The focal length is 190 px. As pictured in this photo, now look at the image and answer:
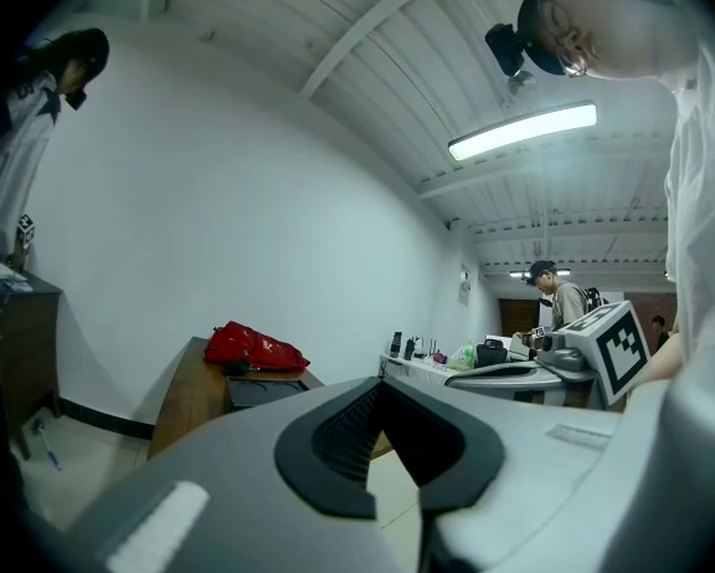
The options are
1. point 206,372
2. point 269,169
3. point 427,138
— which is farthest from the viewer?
point 427,138

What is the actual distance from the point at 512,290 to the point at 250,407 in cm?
607.8

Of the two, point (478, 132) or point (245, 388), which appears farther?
point (478, 132)

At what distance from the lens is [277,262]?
1.196 meters

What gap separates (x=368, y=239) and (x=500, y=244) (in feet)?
10.431

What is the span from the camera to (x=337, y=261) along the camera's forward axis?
149.5 cm

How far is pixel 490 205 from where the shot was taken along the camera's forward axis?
2.286 meters

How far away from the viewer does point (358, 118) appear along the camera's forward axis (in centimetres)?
151.9

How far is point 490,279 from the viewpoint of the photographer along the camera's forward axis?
14.396ft

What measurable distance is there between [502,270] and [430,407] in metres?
5.447

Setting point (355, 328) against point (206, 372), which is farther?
point (355, 328)

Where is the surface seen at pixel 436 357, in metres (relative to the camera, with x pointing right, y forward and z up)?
(0.811, 1.767, -0.738)

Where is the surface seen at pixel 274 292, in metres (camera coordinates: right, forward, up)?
(-0.542, 1.188, -0.039)

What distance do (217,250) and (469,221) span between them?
11.354ft

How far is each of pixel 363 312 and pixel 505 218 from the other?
2.819m

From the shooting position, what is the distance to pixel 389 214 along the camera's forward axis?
190.4 centimetres

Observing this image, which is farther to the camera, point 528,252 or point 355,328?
point 528,252

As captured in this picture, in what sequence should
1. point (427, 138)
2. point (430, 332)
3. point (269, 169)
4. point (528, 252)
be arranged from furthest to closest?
1. point (528, 252)
2. point (430, 332)
3. point (427, 138)
4. point (269, 169)

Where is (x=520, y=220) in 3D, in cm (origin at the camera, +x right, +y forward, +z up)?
(264.6, 234.2, 110.6)

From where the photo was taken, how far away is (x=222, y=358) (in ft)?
2.232

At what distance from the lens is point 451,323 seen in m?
2.430

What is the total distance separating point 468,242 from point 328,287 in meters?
2.746

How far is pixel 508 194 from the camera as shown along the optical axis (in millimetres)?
1953
